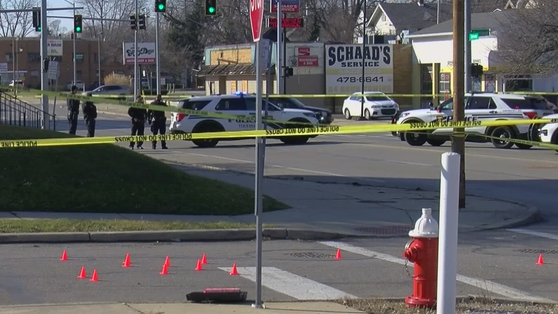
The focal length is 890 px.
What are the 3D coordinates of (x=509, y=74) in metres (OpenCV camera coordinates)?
(11.14, -3.98, 43.22)

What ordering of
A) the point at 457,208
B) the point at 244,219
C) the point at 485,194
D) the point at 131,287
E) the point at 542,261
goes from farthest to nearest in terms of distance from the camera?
the point at 485,194 > the point at 244,219 > the point at 542,261 > the point at 131,287 > the point at 457,208

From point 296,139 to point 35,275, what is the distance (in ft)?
73.9

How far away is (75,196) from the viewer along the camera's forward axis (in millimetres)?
14929

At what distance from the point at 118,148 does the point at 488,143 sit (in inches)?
724

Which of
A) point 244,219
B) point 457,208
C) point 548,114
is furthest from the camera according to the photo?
point 548,114

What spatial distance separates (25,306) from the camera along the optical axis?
7.92m

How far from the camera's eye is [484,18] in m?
54.8

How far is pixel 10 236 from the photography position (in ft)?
39.2

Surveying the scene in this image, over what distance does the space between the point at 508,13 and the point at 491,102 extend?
13751mm

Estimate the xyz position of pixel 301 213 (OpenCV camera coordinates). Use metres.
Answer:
(0.37, 0.95, 14.83)

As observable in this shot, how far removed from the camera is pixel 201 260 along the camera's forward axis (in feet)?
34.5

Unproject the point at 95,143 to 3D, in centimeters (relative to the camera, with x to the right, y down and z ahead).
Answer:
(-178, -14, 863)

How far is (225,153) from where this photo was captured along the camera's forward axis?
28361 mm

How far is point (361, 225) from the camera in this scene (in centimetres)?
1394

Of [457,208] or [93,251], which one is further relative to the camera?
[93,251]

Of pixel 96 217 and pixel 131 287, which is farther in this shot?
pixel 96 217

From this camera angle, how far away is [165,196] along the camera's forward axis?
1526 centimetres

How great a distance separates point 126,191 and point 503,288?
7.87 metres

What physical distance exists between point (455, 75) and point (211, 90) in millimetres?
52004

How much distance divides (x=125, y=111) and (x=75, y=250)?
5437cm

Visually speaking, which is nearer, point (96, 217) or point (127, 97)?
point (96, 217)

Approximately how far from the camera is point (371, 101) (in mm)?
48880
